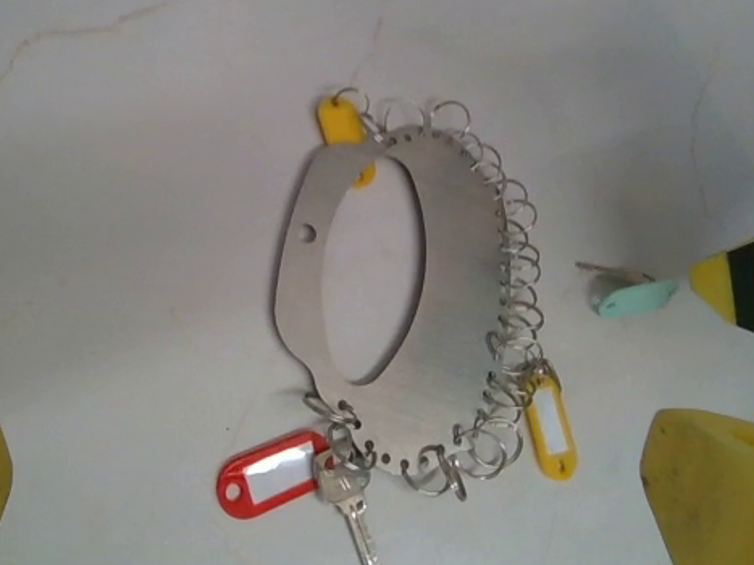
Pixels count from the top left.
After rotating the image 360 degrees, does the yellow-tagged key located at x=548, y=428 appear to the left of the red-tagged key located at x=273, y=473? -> no
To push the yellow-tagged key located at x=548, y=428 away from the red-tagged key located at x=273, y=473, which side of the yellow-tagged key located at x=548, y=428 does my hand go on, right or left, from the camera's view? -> left
